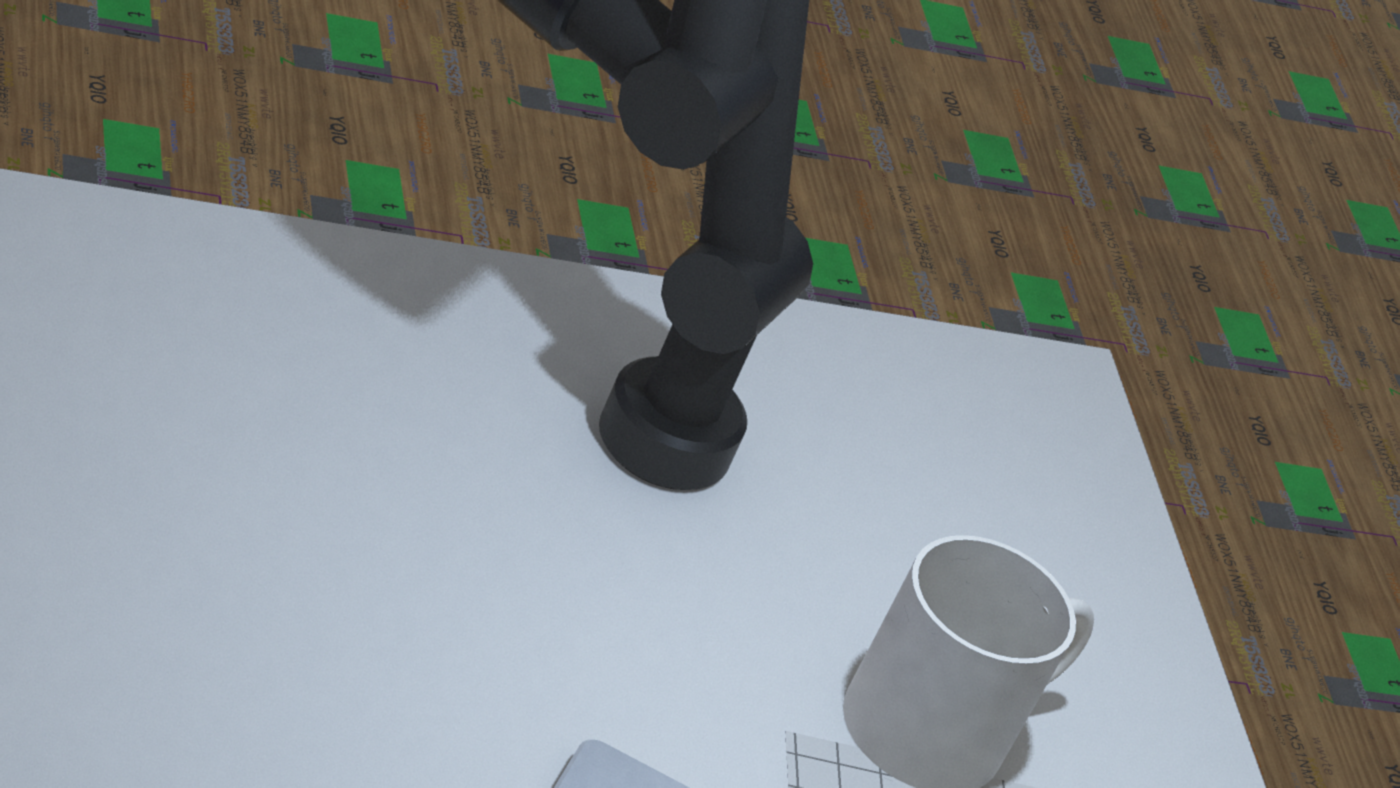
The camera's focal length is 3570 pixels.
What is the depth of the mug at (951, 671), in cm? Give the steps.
True span ≈ 12.9 cm
Edges: (883, 769), (1031, 558)
Span in pixels = √((1031 − 883)² + (769 − 558)²) = 258 px
Depth = focal length × true span ÷ span in pixels = 3570 × 12.9 ÷ 258 = 178.5 cm
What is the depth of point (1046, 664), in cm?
173.3
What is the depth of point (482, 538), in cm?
180.6
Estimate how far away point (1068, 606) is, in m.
1.77
